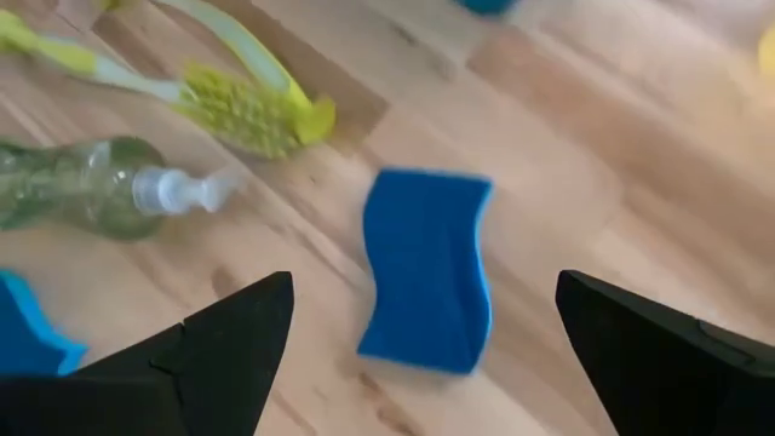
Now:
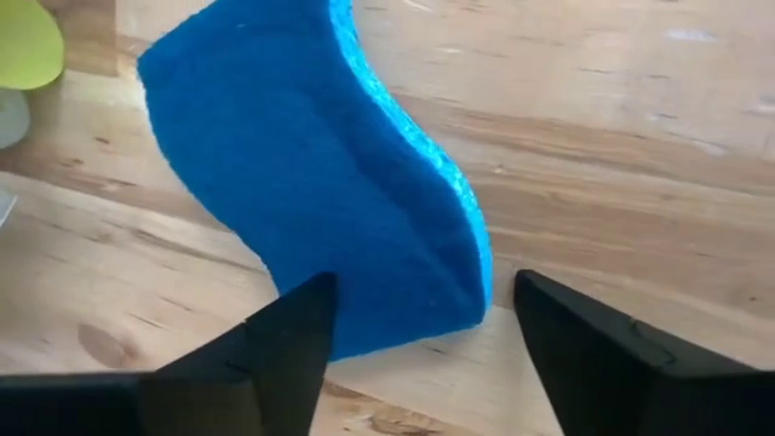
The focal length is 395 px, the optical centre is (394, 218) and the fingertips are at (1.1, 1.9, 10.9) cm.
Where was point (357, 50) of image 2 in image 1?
[479, 232]
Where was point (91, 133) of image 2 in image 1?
[309, 173]
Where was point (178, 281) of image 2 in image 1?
[305, 273]
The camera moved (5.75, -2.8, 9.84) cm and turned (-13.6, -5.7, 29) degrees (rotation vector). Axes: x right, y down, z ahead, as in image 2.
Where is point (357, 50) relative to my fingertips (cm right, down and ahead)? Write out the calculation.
In image 1: (479, 232)
Lens distortion: small
Corrected for the turn = (479, 232) rotated by (13.6, 5.7, -29) degrees = (495, 84)
Parallax in x = 495 − 357 = 138 px
Pixels from centre = 495 − 394 = 101 px
Depth = (focal length × move right − pixels from centre × move ahead) ÷ parallax = (395 × 5.75 − 101 × 9.84) ÷ 138 = (2271.25 − 993.84) ÷ 138 = 1277.41 ÷ 138 = 9.3 cm
Right of the camera = (x − centre x) × depth ÷ focal length = (357 − 394) × 9.3 ÷ 395 = -0.9 cm
Down from the camera = (y − centre y) × depth ÷ focal length = (50 − 218) × 9.3 ÷ 395 = -4.0 cm
Offset = (right, down, depth) − fingertips = (-0.9, -4.0, 9.3) − (1.1, 1.9, 10.9) = (-2.0, -5.9, -1.6) cm
Between the fingers? no
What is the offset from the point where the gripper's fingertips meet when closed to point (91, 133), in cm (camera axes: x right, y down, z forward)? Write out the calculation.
In image 1: (309, 173)
Lens distortion: small
Corrected for the turn = (309, 173) rotated by (13.6, 5.7, -29) degrees = (310, 119)
Parallax in x = 310 − 91 = 219 px
Pixels from centre = 310 − 394 = -84 px
Depth = (focal length × move right − pixels from centre × move ahead) ÷ parallax = (395 × 5.75 − (-84) × 9.84) ÷ 219 = (2271.25 − (-826.56)) ÷ 219 = 3097.81 ÷ 219 = 14.1 cm
Right of the camera ≈ -11.0 cm
Down from the camera ≈ -3.1 cm
Offset = (right, down, depth) − fingertips = (-11.0, -3.1, 14.1) − (1.1, 1.9, 10.9) = (-12.1, -5.0, 3.2) cm
Between the fingers? no
